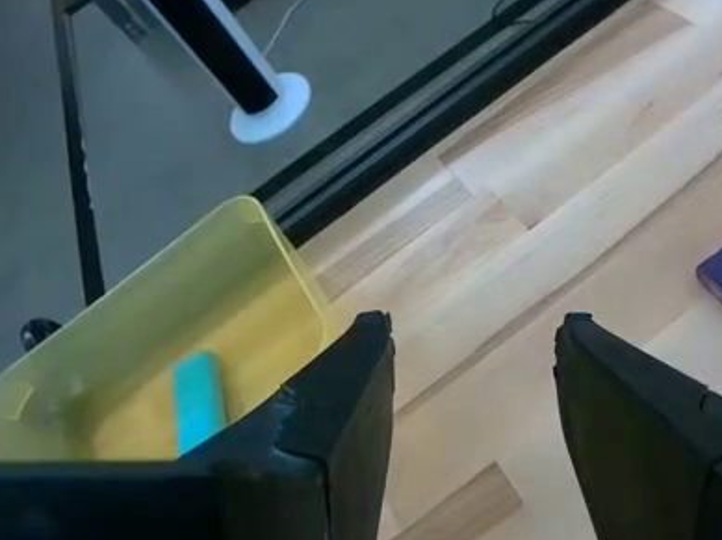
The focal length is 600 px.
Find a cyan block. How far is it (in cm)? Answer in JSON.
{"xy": [195, 399], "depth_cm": 32.9}
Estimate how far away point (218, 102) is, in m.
2.113
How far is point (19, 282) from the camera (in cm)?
201.0
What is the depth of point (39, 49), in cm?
296.2
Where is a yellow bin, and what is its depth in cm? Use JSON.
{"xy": [119, 357], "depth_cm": 35.7}
